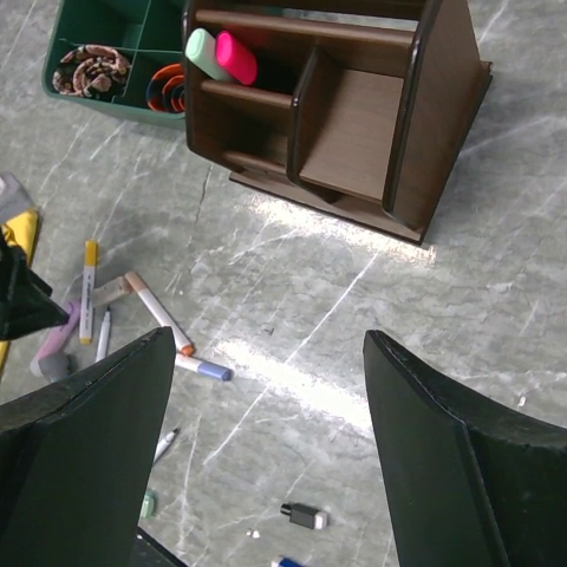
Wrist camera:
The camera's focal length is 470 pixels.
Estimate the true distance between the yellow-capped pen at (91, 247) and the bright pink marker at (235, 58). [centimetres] About 32.0 cm.
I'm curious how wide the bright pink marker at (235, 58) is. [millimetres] 22 mm
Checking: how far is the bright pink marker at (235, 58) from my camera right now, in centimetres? It's roughly 33.4 cm from the lens.
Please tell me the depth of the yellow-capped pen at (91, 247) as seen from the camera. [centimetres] Roughly 55.7 cm.
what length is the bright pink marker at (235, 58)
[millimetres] I make the bright pink marker at (235, 58) about 38 mm.
